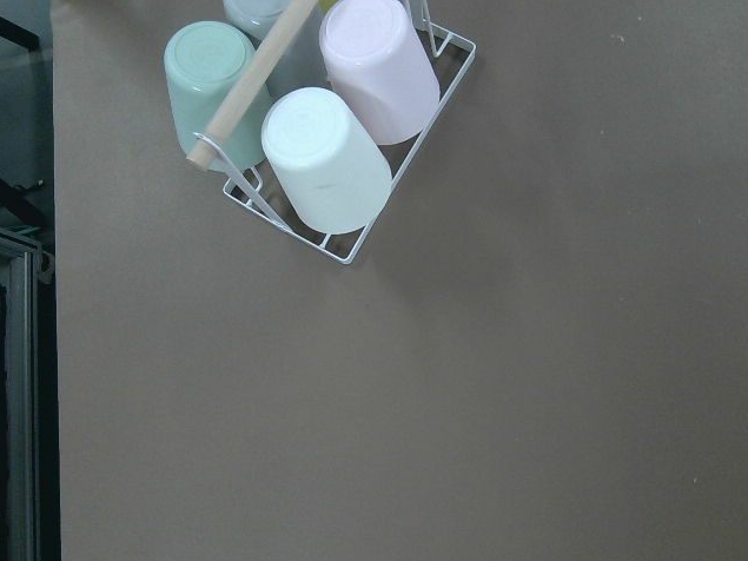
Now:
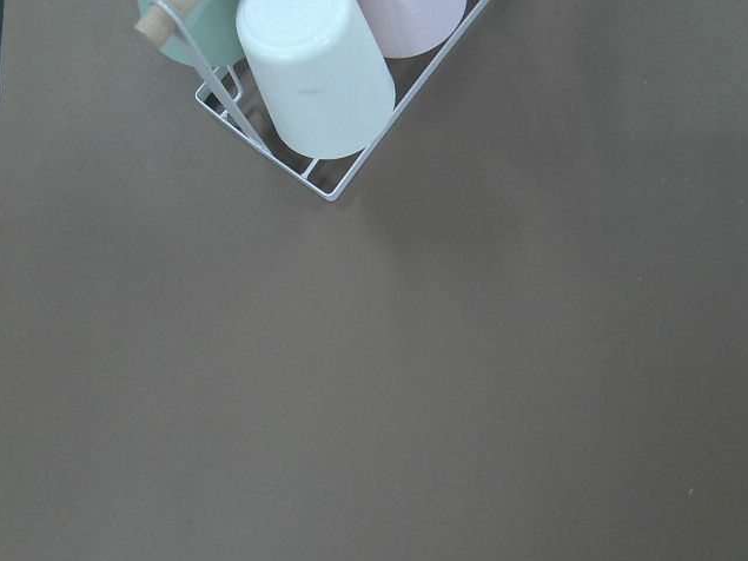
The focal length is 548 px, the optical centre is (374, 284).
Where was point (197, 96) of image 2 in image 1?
[224, 190]
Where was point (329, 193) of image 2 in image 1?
[345, 258]
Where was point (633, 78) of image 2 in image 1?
[590, 129]
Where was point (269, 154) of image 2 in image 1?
[290, 231]
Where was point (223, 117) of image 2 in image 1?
[248, 205]
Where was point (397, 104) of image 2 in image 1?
[393, 176]
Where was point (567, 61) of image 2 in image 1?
[532, 123]
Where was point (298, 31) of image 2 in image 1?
[311, 144]
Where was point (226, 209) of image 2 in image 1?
[259, 282]
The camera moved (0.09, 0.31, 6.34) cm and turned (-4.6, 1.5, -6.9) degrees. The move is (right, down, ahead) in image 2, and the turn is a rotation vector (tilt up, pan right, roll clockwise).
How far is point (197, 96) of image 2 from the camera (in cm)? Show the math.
Same point in image 1: (224, 190)
Lens distortion: small
With the camera's turn undone = (224, 190) rotated by (4.6, -1.5, 6.9) degrees = (221, 124)
Parallax in y = 124 - 96 = 28 px
Pixels from centre = 124 - 284 = -160 px
Depth = (focal length · move down - pixels from centre · move ahead) / parallax = (548 · 0.31 - (-160) · 6.34) / 28 = (169.88 - (-1014.4)) / 28 = 1184.28 / 28 = 42.3 cm
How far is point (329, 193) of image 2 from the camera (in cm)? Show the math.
Same point in image 1: (345, 258)
Lens distortion: small
With the camera's turn undone = (345, 258) rotated by (4.6, -1.5, 6.9) degrees = (336, 209)
Parallax in y = 209 - 193 = 16 px
Pixels from centre = 209 - 284 = -75 px
Depth = (focal length · move down - pixels from centre · move ahead) / parallax = (548 · 0.31 - (-75) · 6.34) / 16 = (169.88 - (-475.5)) / 16 = 645.38 / 16 = 40.3 cm
